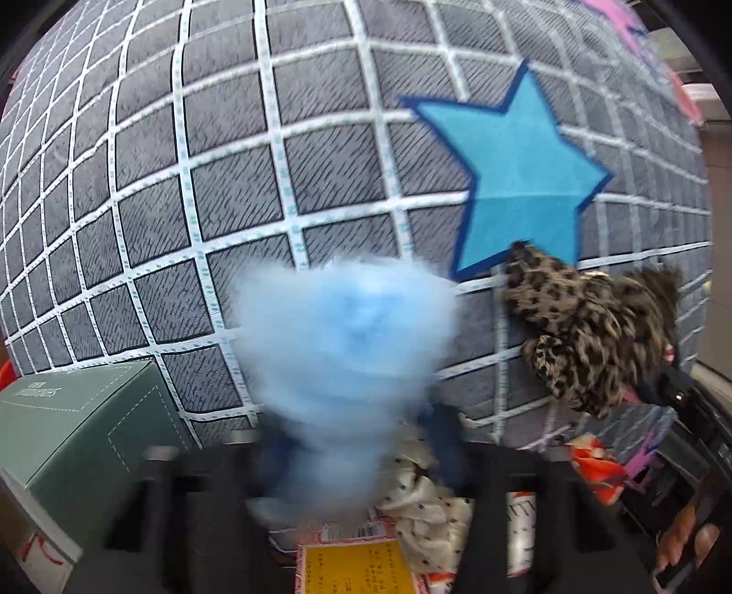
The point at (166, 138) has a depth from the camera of 0.079 metres.
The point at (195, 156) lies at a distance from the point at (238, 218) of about 0.034 metres.
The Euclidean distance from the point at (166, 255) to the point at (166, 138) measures 0.051 metres.
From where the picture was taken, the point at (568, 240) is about 0.108 metres away.
